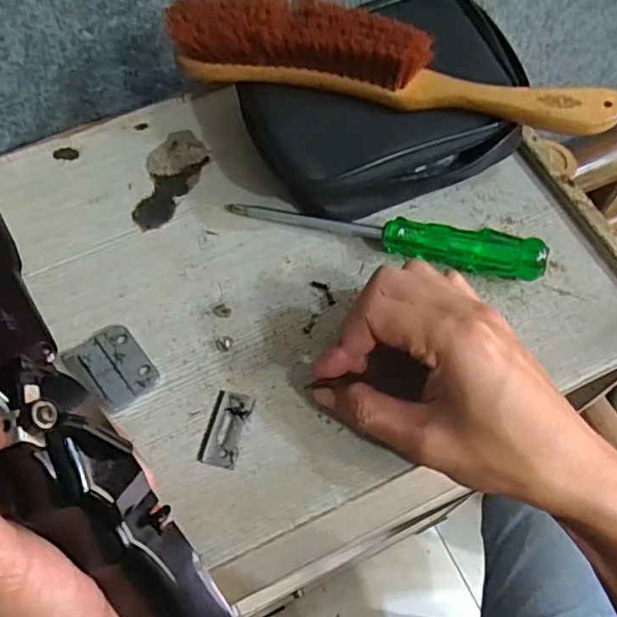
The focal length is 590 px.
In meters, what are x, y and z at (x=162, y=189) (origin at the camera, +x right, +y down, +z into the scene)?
(-0.096, -0.078, 0.397)

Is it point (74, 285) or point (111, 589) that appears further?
point (74, 285)

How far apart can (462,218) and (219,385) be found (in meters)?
0.184

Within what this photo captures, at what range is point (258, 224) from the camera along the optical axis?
1.249ft

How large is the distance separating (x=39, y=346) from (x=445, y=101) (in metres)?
0.270

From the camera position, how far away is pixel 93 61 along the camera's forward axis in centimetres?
42.2

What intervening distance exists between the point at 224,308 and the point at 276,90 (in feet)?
0.448

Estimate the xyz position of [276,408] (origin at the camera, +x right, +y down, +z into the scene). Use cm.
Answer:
(-1.8, 5.5, 32.7)

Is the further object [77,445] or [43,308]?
[43,308]

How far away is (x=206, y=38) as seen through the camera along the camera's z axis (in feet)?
1.127

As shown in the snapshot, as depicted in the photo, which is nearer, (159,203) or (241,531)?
(241,531)

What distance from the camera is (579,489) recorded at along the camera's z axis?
0.260m

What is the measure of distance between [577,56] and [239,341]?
1.800 ft

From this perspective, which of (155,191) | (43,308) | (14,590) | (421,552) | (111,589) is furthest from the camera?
(421,552)

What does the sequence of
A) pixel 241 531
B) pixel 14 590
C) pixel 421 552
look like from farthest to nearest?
1. pixel 421 552
2. pixel 241 531
3. pixel 14 590

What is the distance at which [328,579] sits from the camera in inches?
43.02

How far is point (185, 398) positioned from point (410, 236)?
0.525 feet

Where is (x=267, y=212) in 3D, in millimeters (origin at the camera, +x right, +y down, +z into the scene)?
(-26, -62, 383)

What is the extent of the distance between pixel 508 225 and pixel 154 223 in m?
0.226

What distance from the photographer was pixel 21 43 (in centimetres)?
39.1

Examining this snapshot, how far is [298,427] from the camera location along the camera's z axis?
322 mm

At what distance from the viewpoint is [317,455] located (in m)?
0.315

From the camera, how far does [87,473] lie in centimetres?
22.9
